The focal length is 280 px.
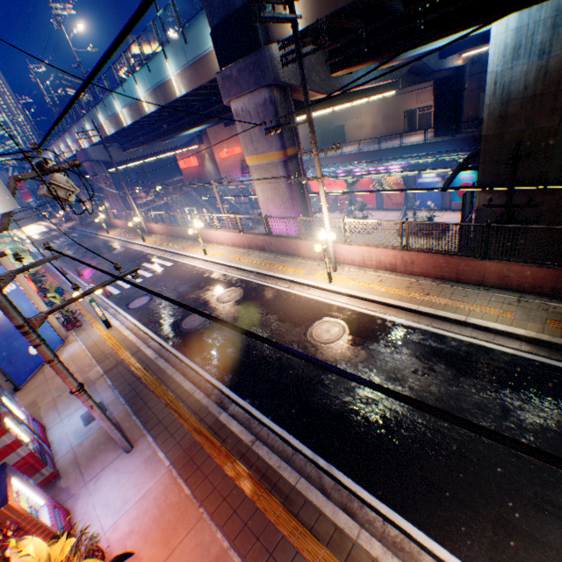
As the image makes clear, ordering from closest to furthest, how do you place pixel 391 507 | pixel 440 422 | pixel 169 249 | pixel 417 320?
pixel 391 507
pixel 440 422
pixel 417 320
pixel 169 249

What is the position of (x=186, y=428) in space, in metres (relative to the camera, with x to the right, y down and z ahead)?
(-2.52, 3.92, 7.49)

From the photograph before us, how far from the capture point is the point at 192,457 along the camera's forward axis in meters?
6.75

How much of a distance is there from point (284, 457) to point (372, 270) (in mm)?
8201

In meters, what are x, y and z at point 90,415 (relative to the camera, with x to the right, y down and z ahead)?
(-5.92, 4.18, 8.71)

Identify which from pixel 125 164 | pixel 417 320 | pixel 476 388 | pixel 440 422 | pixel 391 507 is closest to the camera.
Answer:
pixel 391 507

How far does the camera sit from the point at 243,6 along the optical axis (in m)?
11.8

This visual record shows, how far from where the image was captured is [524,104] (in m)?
14.4

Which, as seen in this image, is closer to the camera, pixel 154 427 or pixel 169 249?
pixel 154 427

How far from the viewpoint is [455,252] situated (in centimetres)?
990

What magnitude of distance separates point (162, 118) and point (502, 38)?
24.5 metres

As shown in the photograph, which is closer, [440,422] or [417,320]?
[440,422]

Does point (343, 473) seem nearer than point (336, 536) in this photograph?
No

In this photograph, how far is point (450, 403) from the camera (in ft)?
21.6

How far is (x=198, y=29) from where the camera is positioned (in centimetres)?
1476

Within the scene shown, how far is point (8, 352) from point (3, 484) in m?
7.77

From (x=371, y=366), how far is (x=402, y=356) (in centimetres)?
96

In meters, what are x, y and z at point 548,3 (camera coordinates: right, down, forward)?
(11.84, -12.27, 12.45)

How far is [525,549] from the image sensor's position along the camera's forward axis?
4.37 metres

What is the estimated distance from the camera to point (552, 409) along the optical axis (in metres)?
5.97

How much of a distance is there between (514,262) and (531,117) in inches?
456

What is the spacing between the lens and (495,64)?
568 inches

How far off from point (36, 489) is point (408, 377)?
8630 millimetres
